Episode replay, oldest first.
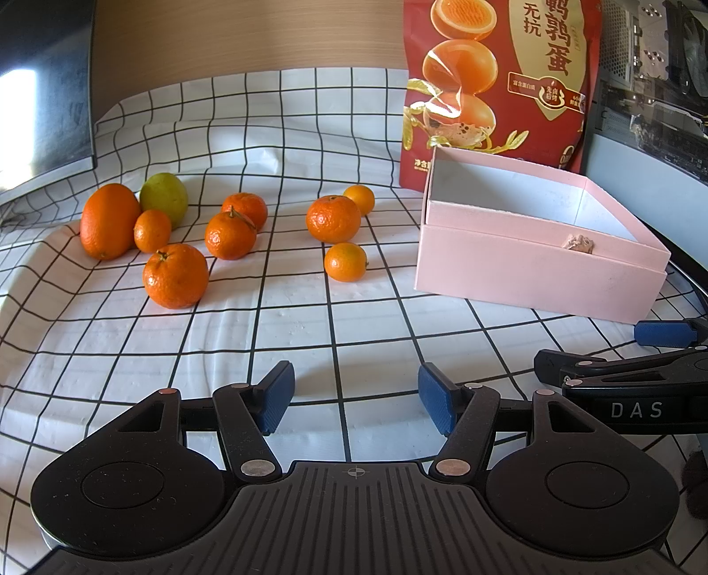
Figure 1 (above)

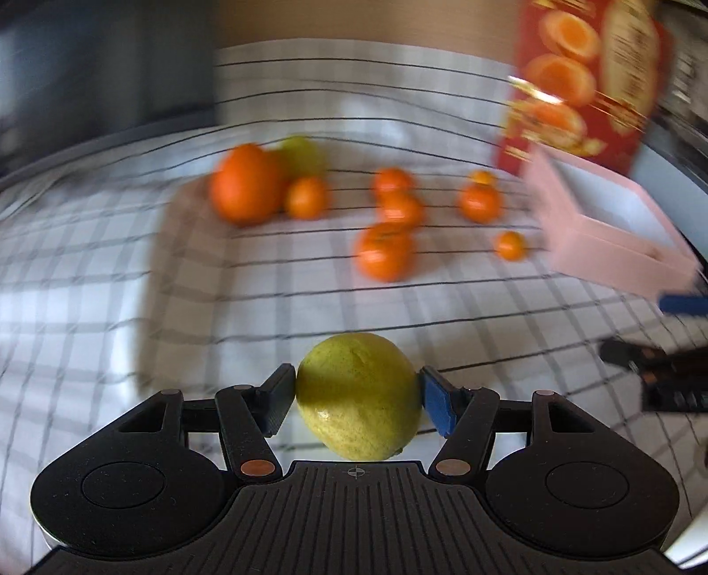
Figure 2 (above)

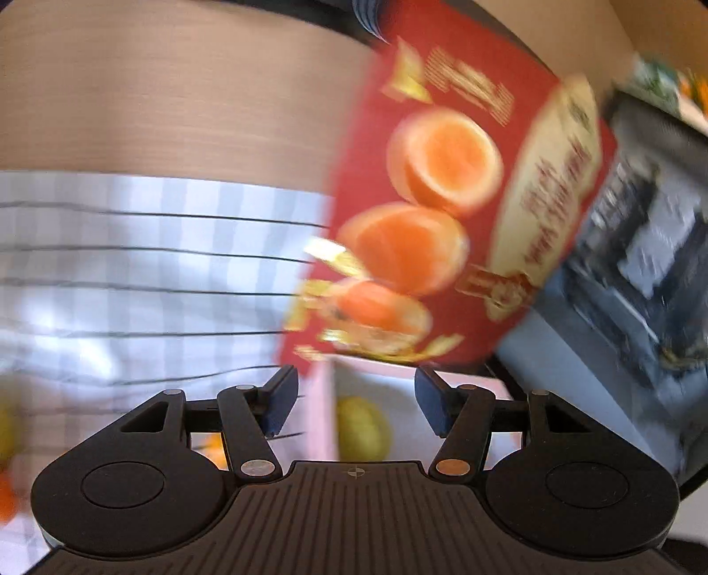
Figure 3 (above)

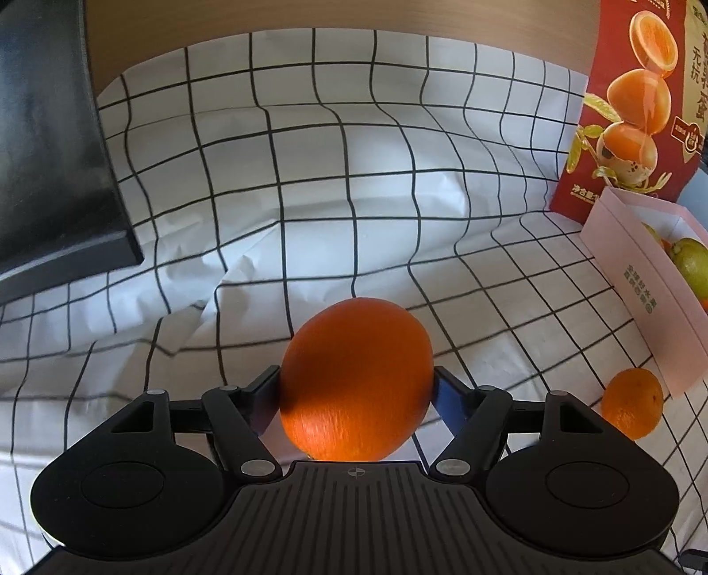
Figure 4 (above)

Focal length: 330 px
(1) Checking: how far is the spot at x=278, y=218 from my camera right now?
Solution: Somewhere near 20.9 cm.
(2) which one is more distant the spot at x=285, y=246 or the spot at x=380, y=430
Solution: It's the spot at x=285, y=246.
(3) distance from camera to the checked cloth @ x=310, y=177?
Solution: Approximately 21.4 cm.
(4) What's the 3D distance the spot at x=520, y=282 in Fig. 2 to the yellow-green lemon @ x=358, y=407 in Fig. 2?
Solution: Straight line: 21.9 cm.
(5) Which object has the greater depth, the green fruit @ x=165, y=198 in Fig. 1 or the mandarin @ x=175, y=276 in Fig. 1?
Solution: Probably the green fruit.
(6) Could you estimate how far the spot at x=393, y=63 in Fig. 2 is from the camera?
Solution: Estimated at 37.3 cm.
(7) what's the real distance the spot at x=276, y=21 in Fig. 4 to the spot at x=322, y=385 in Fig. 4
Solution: They're about 23.6 cm apart.
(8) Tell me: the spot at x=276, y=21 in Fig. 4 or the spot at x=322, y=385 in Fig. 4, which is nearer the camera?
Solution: It looks like the spot at x=322, y=385 in Fig. 4 is nearer.
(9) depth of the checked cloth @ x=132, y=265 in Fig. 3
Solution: Estimated at 22.2 cm.
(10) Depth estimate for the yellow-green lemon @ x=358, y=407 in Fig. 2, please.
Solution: Roughly 12.0 cm from the viewpoint.
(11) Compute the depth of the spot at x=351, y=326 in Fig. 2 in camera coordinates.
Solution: I'd estimate 23.3 cm.
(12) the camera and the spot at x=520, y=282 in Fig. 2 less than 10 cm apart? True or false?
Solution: False.
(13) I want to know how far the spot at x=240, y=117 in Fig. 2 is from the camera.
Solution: Around 35.5 cm.
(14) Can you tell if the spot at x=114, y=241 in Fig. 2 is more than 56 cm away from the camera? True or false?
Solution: False.
